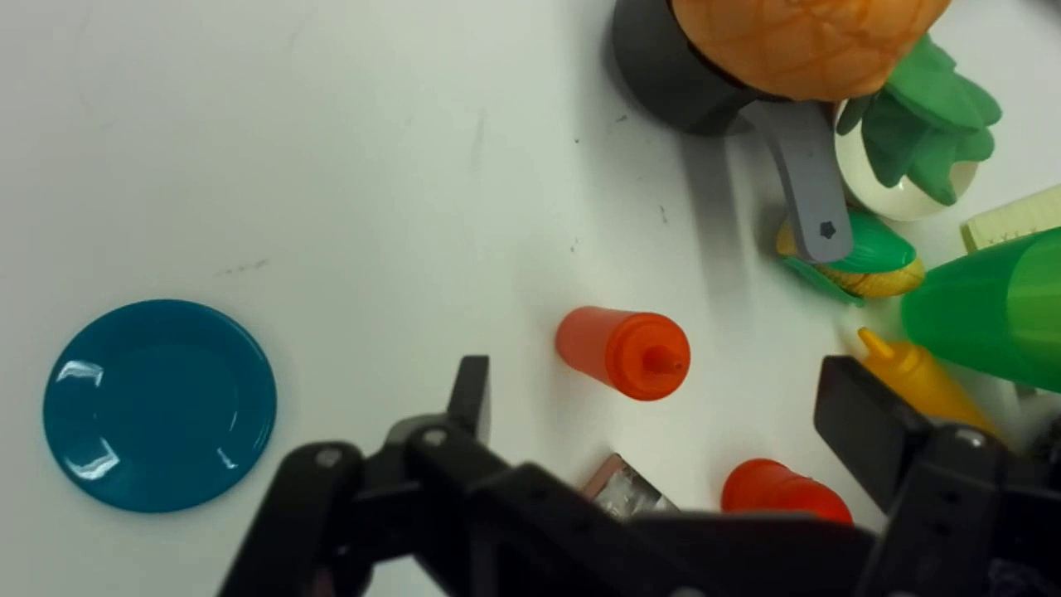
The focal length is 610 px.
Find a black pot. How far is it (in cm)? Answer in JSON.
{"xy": [671, 79], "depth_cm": 29.6}
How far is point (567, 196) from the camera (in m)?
0.32
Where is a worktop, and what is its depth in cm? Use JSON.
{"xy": [373, 208], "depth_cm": 30.8}
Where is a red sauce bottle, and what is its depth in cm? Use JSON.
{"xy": [609, 350], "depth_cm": 24.7}
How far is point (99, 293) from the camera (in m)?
0.29
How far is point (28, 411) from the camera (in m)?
0.28
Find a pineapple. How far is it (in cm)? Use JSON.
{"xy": [804, 41], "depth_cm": 21.6}
